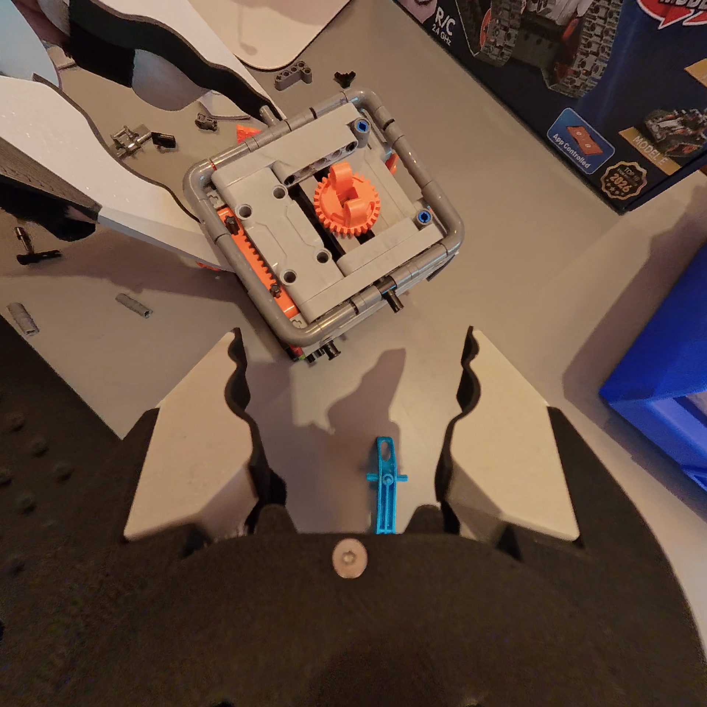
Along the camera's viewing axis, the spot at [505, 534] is 6.0 cm out.
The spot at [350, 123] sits 13.0 cm from the camera.
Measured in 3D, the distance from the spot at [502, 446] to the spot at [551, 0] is 31.0 cm.
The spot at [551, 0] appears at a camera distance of 20.3 cm.
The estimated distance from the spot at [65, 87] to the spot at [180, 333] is 23.0 cm.
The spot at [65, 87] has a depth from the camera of 24.1 cm.
